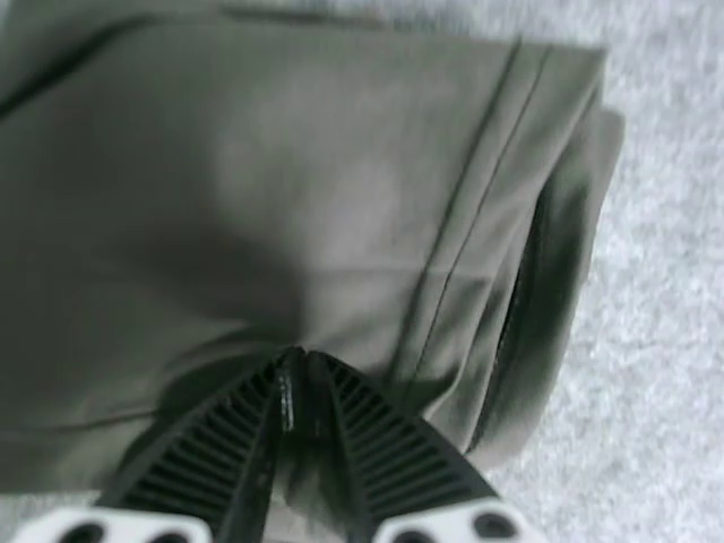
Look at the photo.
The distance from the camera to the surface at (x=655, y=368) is 16.7 cm.
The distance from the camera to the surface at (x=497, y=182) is 14.2 cm.
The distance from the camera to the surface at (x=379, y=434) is 9.6 cm.
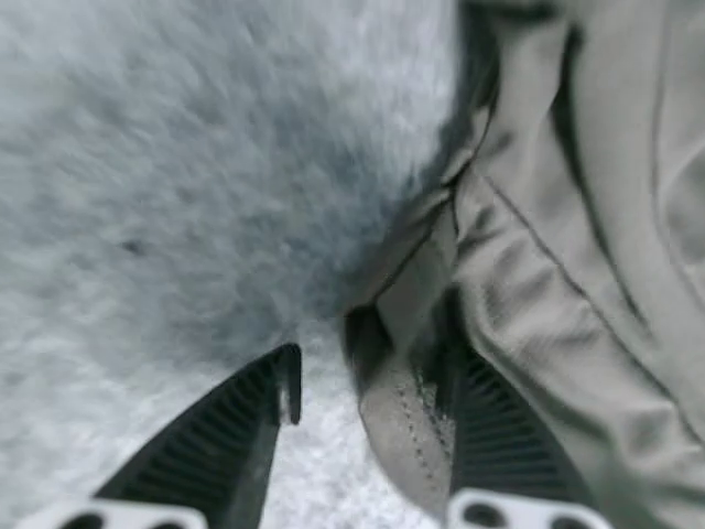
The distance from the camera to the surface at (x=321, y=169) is 12.3 cm.
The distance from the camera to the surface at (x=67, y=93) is 11.4 cm.
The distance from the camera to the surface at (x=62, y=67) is 11.4 cm.
